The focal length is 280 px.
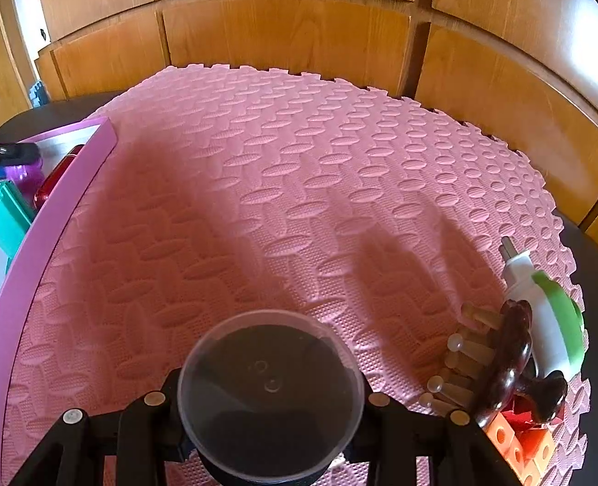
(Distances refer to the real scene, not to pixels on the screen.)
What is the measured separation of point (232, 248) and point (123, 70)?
527 mm

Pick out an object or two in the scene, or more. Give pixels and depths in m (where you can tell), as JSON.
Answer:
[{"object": "round clear-lidded dark cup", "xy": [271, 400]}, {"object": "pink foam mat", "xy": [295, 203], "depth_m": 0.183}, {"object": "box", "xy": [38, 244], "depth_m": 0.121}]

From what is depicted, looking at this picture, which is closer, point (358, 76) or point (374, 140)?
point (374, 140)

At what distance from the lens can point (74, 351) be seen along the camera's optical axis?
0.348 feet

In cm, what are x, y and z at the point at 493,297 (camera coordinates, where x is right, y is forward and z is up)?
(13.0, 15.3, -3.2)

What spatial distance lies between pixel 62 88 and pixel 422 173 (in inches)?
32.64

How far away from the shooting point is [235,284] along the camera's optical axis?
0.470ft

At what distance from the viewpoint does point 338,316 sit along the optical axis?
0.14m

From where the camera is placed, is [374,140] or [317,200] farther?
[374,140]

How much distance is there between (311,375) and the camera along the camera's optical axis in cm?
7.5

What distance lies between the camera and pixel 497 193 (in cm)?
22.3

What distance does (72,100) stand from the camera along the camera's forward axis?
1.426 feet

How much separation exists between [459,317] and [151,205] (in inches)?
8.20

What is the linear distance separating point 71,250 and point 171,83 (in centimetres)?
28.7

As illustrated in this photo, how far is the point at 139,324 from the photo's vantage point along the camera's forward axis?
123 millimetres

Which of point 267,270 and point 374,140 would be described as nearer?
point 267,270

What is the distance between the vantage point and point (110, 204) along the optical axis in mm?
171

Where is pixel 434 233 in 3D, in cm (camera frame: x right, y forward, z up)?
(9.4, 18.0, 0.8)
